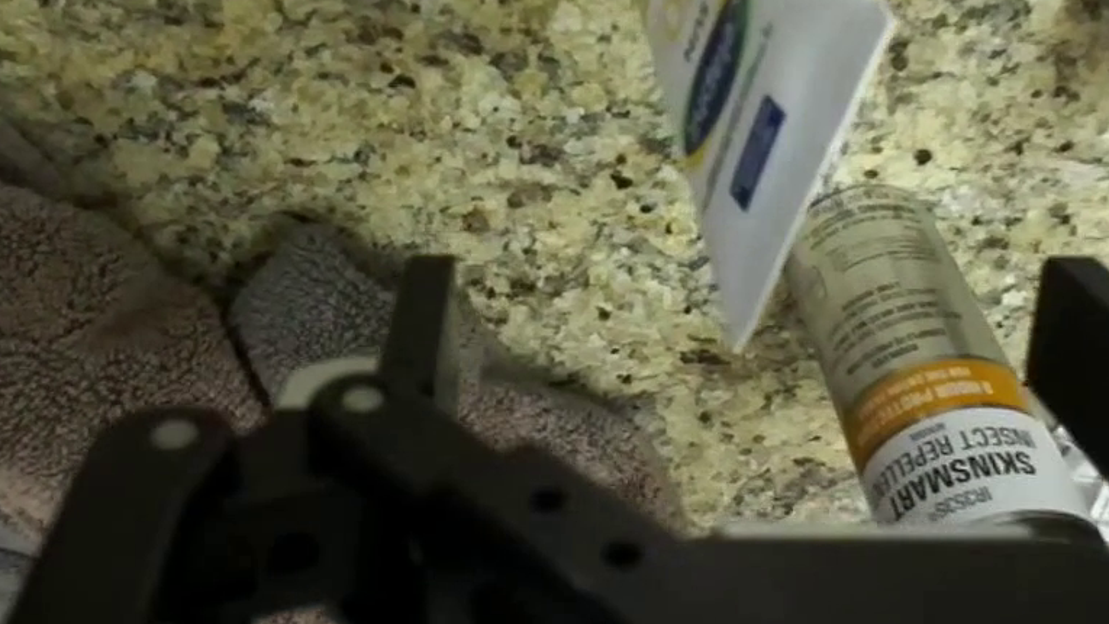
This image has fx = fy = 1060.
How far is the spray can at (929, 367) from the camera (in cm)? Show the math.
Physical span ≈ 4.9 cm
Edges: (836, 409), (995, 338)
Apparent span = √((995 - 836)² + (409 - 338)²) = 174 px
Depth = focal length × physical span / apparent span = 1060 × 4.9 / 174 = 29.9 cm
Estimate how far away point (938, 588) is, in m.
0.09
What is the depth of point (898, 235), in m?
0.33
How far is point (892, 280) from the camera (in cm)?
31.8
